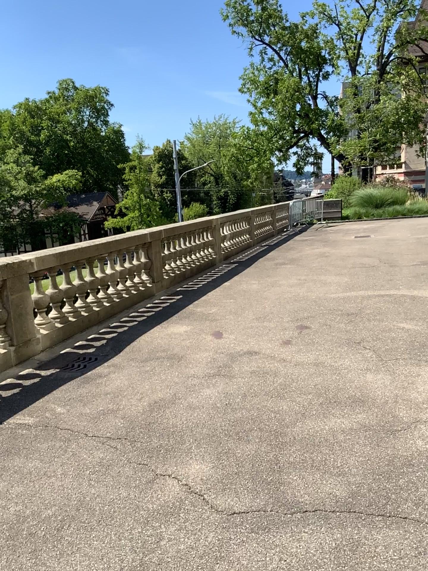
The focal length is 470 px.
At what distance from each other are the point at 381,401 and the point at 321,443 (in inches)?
26.6

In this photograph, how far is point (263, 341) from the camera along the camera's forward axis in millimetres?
4871

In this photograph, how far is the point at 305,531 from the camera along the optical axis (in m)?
2.16

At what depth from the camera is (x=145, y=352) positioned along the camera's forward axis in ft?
16.4

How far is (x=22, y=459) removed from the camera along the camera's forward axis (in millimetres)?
2965

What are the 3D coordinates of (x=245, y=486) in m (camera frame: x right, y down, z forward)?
(0.17, 1.10, 2.52)

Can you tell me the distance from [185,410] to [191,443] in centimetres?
50

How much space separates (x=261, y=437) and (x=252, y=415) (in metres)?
0.31

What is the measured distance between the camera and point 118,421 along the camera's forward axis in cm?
337

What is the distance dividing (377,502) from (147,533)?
1114mm

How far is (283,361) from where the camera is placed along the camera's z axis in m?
4.24

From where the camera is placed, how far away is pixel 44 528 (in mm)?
2326

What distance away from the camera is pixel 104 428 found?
10.8 ft

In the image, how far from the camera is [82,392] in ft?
13.1

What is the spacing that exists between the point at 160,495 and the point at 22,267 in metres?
3.23

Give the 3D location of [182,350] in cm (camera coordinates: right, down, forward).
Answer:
(-31, 74, 493)

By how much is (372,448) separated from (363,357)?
1.41 m

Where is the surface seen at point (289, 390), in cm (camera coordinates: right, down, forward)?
(59, 85, 362)
